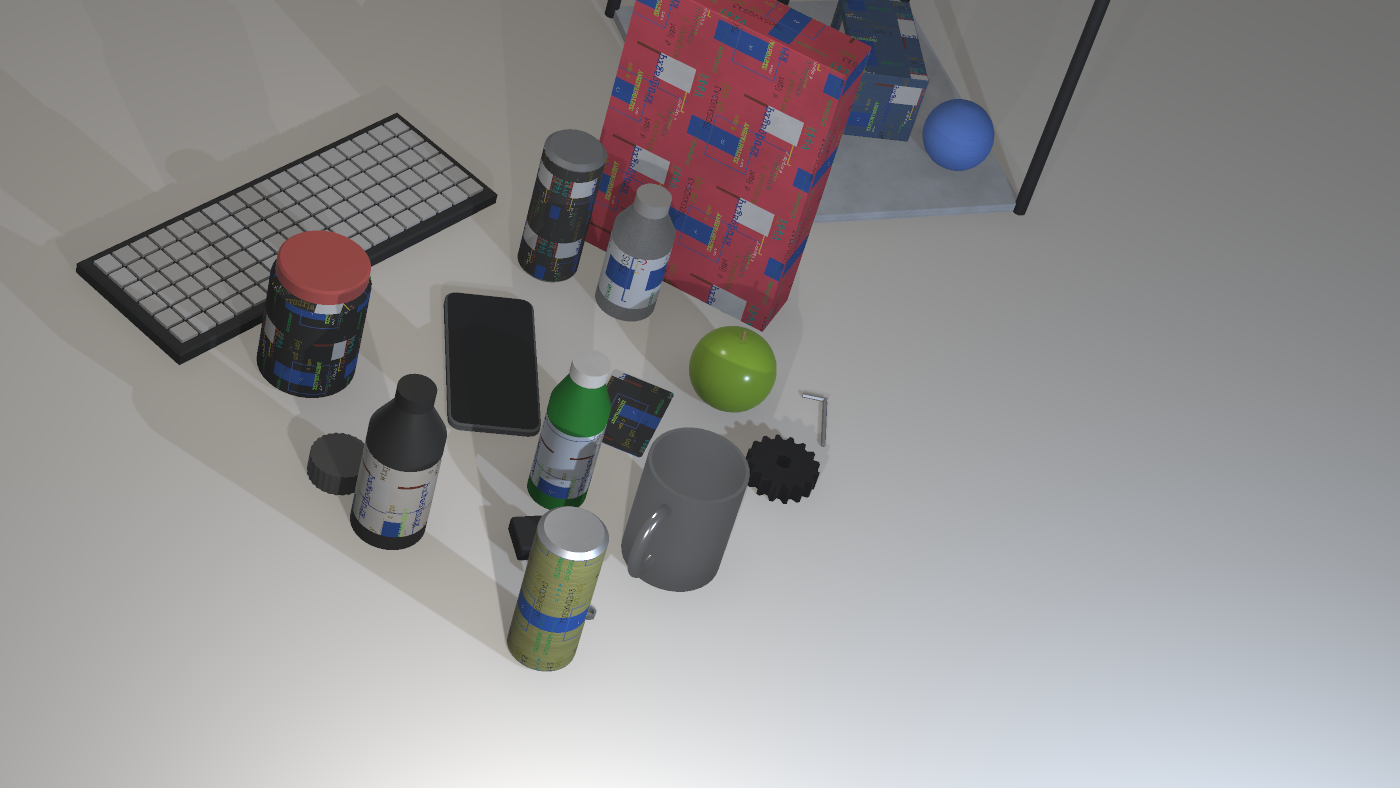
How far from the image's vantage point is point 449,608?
2201mm

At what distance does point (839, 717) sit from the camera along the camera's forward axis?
2211mm

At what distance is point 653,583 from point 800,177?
369mm

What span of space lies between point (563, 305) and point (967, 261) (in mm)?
397

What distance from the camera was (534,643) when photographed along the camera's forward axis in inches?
84.74

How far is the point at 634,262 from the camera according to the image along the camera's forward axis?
2428 mm

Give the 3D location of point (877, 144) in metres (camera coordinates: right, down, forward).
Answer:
(0.166, -0.233, 2.711)

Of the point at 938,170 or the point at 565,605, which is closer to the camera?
the point at 565,605

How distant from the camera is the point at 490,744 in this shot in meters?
2.117

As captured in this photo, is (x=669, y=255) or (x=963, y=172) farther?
(x=963, y=172)

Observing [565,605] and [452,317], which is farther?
[452,317]

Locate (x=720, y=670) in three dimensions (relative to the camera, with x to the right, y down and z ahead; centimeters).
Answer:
(1.6, 21.2, 221.8)

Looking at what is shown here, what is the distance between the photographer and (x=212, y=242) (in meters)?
2.405

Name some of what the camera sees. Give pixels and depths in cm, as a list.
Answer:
- gear (782, 469): 236.3 cm
- card (634, 412): 239.6 cm

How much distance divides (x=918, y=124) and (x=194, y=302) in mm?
755

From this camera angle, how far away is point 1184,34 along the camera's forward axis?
2972 mm

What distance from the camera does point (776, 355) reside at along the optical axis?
2486 mm

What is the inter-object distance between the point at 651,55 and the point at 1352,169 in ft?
2.762
